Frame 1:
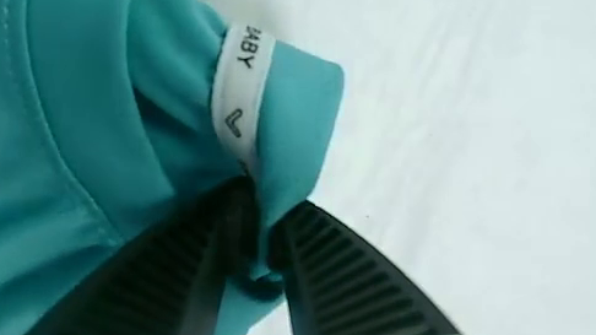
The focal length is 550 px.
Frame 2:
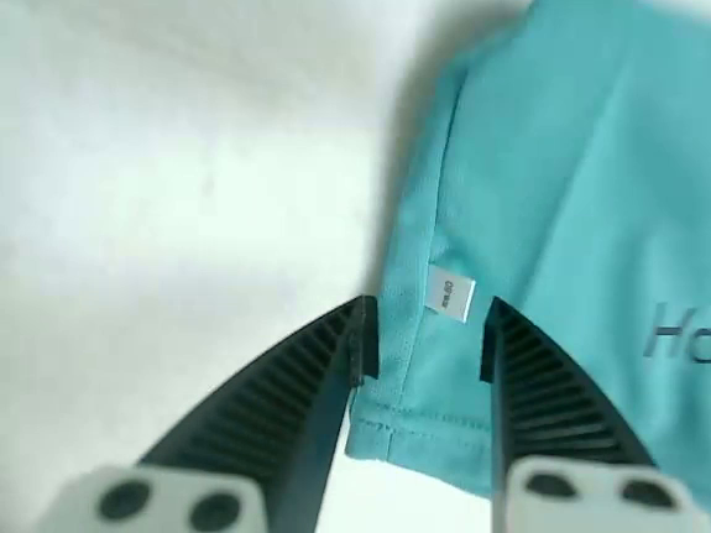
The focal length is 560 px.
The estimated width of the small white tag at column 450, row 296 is 1.4 cm.
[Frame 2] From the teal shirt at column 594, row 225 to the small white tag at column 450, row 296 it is 4.6 cm.
